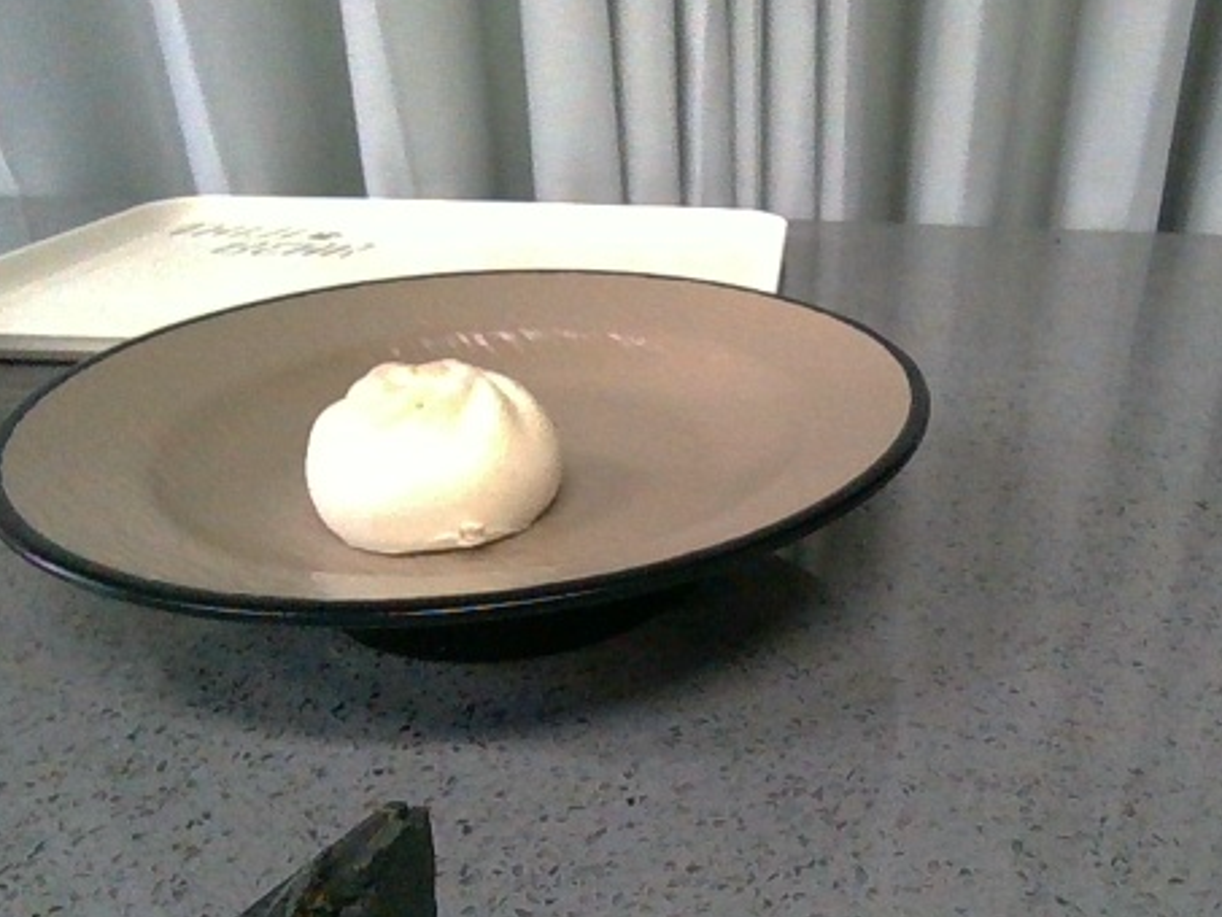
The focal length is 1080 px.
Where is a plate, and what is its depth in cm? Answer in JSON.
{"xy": [724, 413], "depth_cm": 31.6}
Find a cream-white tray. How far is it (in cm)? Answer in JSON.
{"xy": [155, 265], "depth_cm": 57.1}
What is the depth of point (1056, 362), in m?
0.460
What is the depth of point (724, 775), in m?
0.221
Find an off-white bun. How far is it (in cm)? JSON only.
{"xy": [438, 454], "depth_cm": 23.5}
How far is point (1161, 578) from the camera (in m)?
0.295
